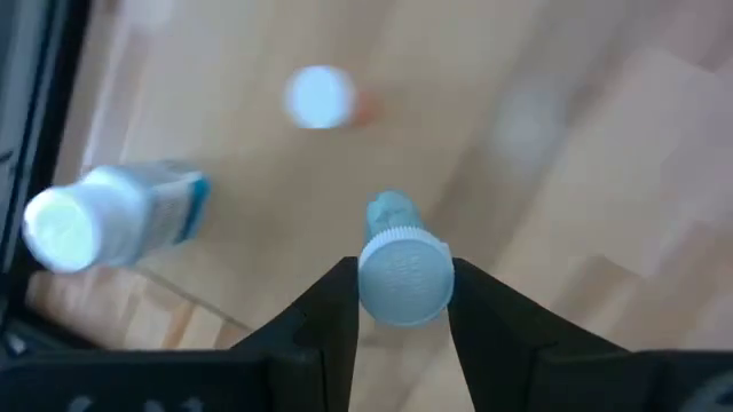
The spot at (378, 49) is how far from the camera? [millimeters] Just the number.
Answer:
211
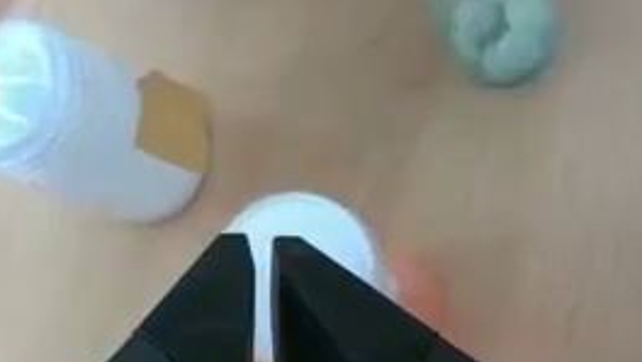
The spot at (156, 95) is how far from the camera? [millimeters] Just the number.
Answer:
175
